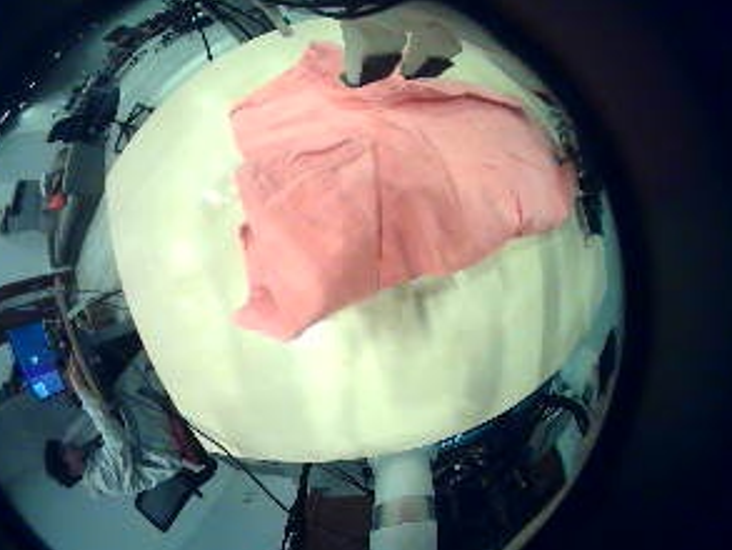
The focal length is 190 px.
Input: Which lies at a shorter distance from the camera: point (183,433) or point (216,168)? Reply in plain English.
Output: Of point (183,433) and point (216,168), the shallower in depth is point (216,168).
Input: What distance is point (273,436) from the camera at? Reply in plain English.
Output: Looking through the camera, point (273,436) is about 208 mm away.
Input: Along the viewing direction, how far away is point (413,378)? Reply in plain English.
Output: From the viewpoint of this photo, point (413,378) is 215 mm away.
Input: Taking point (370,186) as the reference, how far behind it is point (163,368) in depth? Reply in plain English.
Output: The range offset of point (163,368) beyond point (370,186) is 52 mm.
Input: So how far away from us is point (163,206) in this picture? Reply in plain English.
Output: The photo places point (163,206) at a depth of 167 mm.
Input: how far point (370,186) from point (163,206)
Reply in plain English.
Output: The actual distance between point (370,186) and point (163,206) is close to 306 mm.
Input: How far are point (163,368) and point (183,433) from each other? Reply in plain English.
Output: A string stretched from point (163,368) to point (183,433) would measure 937 mm.
